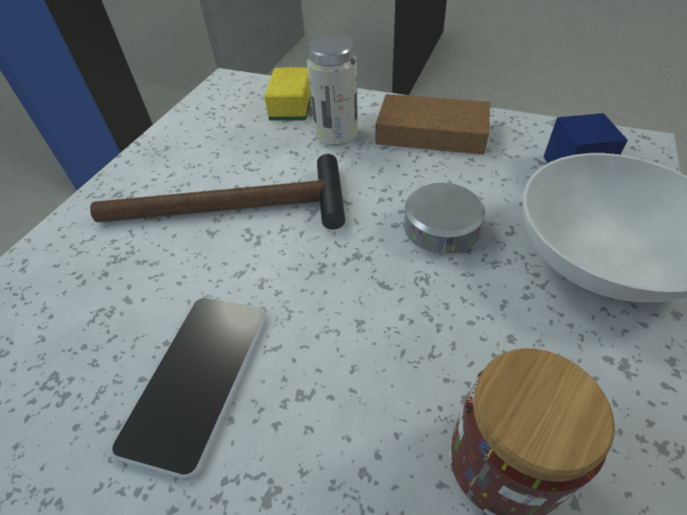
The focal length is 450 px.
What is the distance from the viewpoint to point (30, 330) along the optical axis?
44.0cm

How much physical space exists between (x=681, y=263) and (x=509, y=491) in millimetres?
319

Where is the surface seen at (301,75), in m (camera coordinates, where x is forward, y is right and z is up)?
(0.679, -0.063, 0.276)

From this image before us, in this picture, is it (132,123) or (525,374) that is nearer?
(525,374)

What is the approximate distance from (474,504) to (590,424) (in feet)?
0.386

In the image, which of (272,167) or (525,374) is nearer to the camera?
(525,374)

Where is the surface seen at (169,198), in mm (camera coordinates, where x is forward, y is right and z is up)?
(524, -203, 69)

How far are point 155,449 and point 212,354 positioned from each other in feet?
0.285

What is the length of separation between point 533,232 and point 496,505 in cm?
23.8

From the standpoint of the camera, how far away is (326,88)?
555 mm

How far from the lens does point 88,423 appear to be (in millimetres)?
375

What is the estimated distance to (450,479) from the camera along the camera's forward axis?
0.334 meters

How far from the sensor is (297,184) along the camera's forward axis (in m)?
0.531

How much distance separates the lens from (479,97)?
2017 millimetres

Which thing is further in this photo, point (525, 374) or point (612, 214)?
point (612, 214)

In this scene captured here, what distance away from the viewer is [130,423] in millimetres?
365

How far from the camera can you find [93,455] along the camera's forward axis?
358mm

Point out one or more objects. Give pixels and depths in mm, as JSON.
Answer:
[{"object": "jar", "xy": [530, 433], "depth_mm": 250}, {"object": "bowl", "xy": [611, 225], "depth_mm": 491}, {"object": "hammer", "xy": [236, 199], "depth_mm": 526}]
